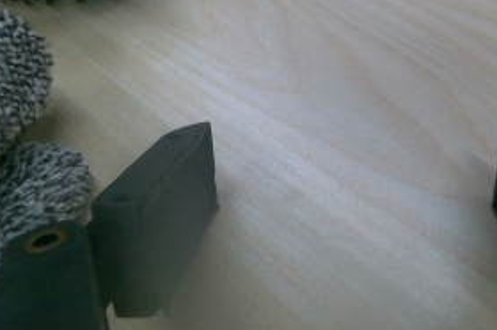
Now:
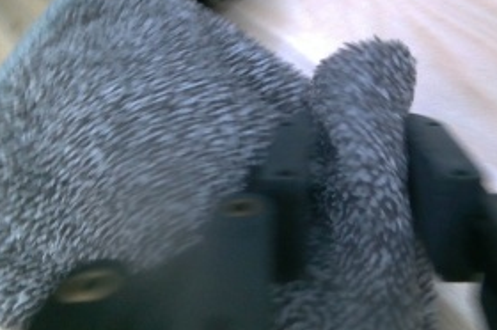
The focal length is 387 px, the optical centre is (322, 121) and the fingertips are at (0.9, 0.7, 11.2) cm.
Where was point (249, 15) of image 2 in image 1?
[134, 18]
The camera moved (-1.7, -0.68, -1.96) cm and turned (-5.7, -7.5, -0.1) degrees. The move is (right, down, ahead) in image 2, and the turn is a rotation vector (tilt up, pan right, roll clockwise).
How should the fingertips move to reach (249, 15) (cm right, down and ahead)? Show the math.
In image 1: (134, 18)
Lens distortion: small
With the camera's turn undone = (134, 18) rotated by (5.7, 7.5, 0.1) degrees = (189, -18)
Parallax in x = 189 − 249 = -60 px
Pixels from centre = 189 − 322 = -133 px
Depth = (focal length × move right − pixels from centre × move ahead) / parallax = (387 × (-1.7) − (-133) × (-1.96)) / (-60) = (-657.9 − 260.68) / (-60) = -918.58 / (-60) = 15.3 cm
Right of the camera = (x − centre x) × depth / focal length = (249 − 322) × 15.3 / 387 = -2.9 cm
Down from the camera = (y − centre y) × depth / focal length = (15 − 121) × 15.3 / 387 = -4.2 cm
From the fingertips = (right, down, depth) − fingertips = (-2.9, -4.2, 15.3) − (0.9, 0.7, 11.2) = (-3.8, -4.9, 4.1) cm
Between the fingers? no
